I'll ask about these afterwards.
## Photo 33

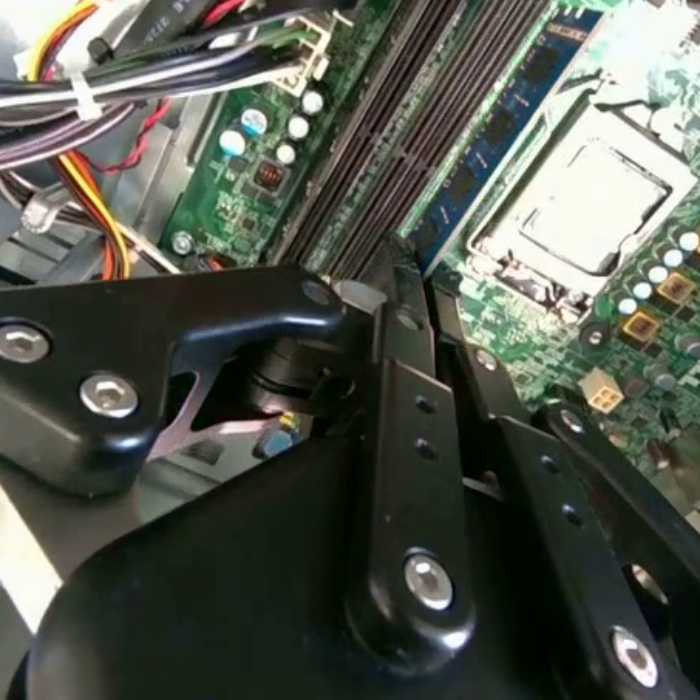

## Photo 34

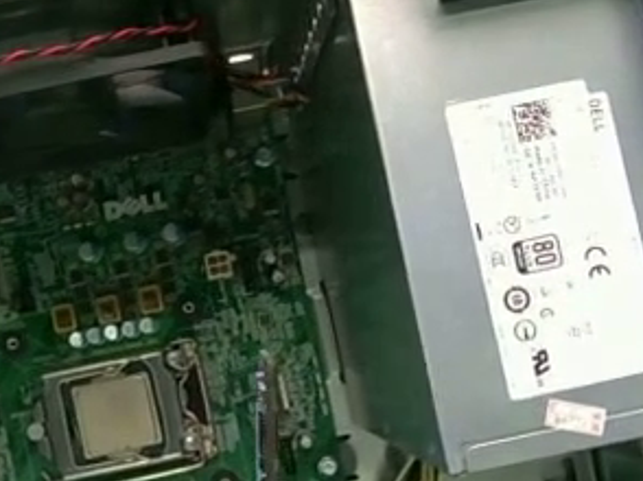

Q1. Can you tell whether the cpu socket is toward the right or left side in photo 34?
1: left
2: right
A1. 1

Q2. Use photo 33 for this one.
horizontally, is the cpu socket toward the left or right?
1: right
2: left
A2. 1

